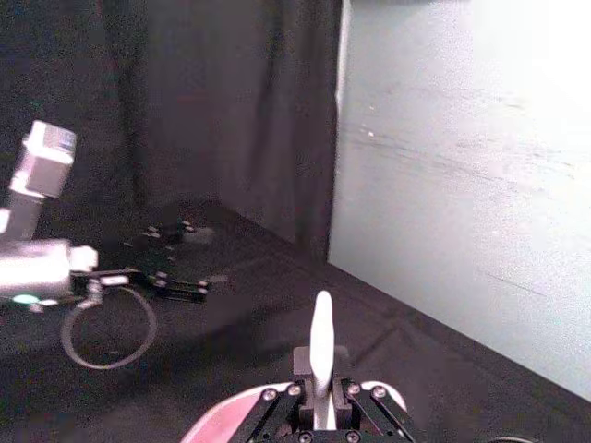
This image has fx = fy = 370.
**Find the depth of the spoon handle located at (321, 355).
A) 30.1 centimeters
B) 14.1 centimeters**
B

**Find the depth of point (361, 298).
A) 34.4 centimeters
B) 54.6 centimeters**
B

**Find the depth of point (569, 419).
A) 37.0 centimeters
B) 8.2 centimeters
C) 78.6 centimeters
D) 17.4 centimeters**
A

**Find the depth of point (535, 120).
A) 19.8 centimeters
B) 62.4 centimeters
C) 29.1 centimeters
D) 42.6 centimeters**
B

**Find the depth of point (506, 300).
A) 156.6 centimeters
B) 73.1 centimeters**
B

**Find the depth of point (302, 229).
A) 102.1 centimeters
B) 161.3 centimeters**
A

